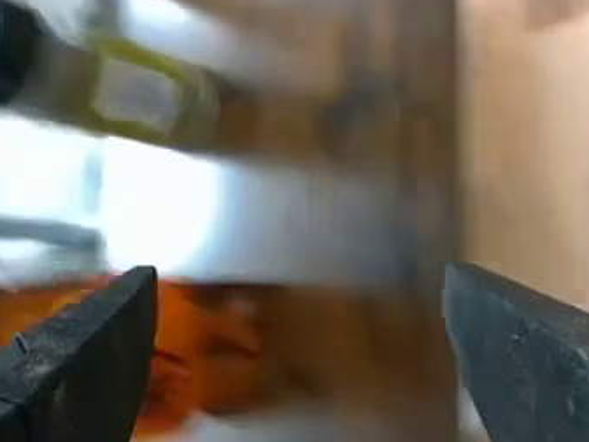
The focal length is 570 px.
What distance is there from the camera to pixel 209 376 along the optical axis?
21.3 centimetres

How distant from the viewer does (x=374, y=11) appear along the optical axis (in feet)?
0.680

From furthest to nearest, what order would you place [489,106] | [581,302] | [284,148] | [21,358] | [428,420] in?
[489,106] → [581,302] → [284,148] → [428,420] → [21,358]

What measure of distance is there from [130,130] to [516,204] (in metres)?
0.185

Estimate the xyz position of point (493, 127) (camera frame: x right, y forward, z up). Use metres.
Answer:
(0.100, 0.292, 0.048)

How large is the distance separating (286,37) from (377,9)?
0.143 feet

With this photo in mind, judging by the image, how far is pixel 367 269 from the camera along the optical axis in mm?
202

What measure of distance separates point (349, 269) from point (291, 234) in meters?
0.030

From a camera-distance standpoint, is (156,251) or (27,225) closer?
(156,251)

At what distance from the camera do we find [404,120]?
0.197 metres

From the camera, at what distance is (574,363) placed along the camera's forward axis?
7.3 centimetres

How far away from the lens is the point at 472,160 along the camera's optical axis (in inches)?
11.72

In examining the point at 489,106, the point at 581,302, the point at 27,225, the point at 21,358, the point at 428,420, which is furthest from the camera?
the point at 27,225

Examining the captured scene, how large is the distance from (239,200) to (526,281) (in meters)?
0.141

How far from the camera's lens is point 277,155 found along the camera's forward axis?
0.763ft

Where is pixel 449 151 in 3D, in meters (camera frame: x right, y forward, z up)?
(0.050, 0.187, 0.023)

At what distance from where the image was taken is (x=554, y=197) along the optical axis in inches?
10.64

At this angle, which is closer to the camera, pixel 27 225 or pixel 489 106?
pixel 489 106

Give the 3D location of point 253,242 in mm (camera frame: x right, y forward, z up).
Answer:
(-18, 238, -9)

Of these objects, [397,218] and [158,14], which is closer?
[397,218]

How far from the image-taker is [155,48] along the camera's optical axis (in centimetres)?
29.4

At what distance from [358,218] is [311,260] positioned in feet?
0.085

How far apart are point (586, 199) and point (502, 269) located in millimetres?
49
